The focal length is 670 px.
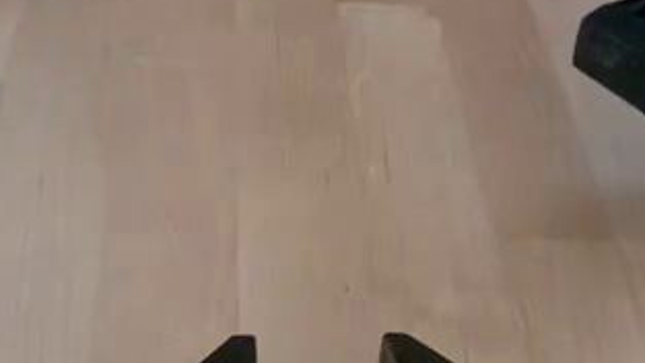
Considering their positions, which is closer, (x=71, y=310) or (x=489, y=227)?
(x=71, y=310)

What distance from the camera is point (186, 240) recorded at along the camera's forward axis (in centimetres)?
23.1

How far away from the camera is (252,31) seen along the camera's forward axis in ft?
0.991

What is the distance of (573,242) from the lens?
0.845ft

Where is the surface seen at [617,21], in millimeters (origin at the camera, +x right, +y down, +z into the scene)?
(86, -46, 211)

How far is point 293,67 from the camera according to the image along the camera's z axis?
0.292 meters

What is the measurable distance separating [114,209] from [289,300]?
7.1cm

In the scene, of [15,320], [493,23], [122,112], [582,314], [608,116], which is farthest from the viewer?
[493,23]

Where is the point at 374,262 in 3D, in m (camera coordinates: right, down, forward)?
(0.018, 0.029, 0.238)

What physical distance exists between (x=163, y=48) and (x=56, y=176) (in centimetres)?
7.9

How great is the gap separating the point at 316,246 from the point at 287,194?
0.080ft

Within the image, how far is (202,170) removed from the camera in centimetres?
25.1

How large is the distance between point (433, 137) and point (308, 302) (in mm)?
94

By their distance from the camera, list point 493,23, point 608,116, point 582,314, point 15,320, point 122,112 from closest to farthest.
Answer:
point 15,320, point 582,314, point 122,112, point 608,116, point 493,23

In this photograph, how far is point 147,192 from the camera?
241 mm

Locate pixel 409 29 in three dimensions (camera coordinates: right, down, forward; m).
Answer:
(0.038, -0.068, 0.318)

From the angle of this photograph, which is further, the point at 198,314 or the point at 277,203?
the point at 277,203

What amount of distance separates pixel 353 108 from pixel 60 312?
0.143 meters

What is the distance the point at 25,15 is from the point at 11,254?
123mm

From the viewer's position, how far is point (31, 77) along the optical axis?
0.267 metres

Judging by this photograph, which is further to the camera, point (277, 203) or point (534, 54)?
point (534, 54)

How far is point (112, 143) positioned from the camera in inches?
9.93

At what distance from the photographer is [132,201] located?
0.238 metres
